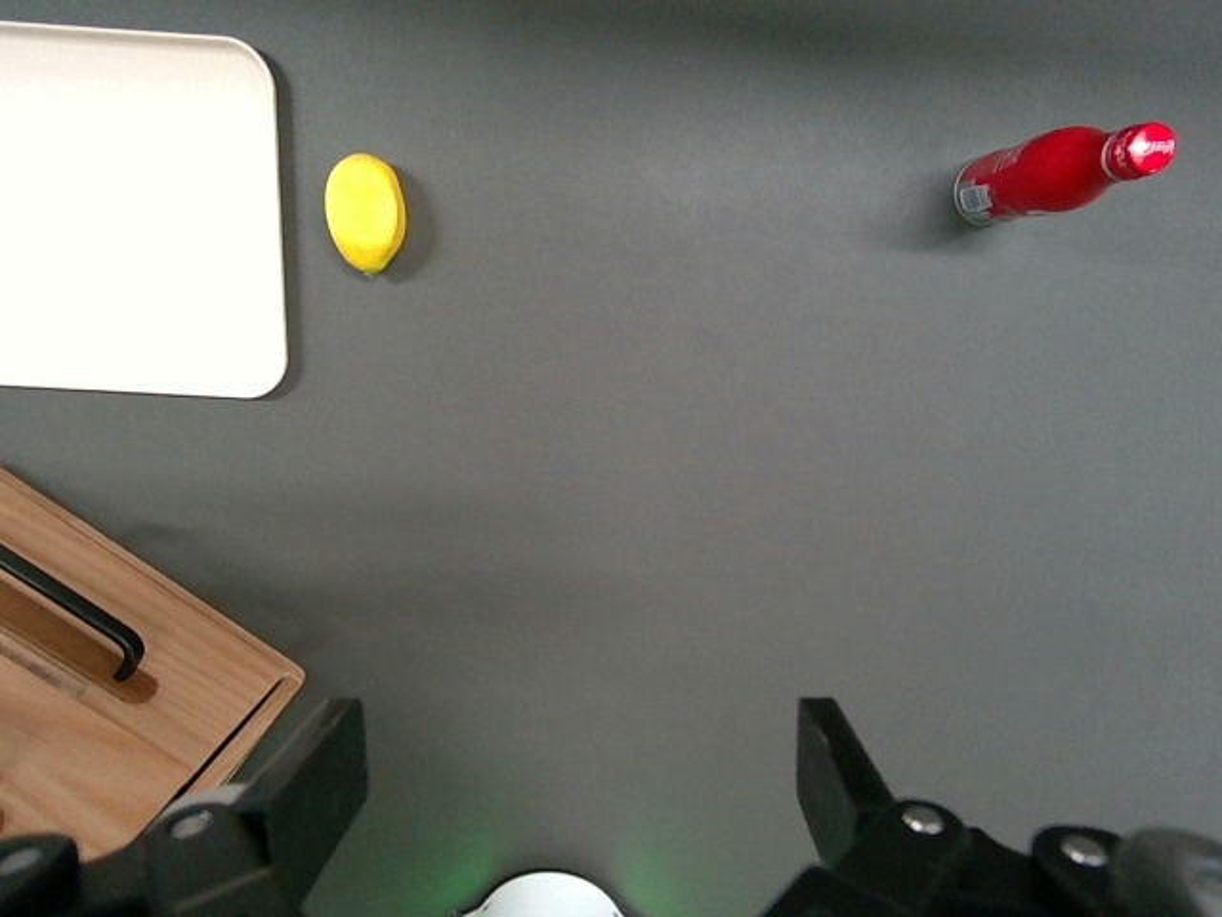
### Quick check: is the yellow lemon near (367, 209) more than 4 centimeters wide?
Yes.

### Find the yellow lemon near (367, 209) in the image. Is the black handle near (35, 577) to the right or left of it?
Left.

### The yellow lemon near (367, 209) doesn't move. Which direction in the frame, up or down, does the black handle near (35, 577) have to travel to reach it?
Up.

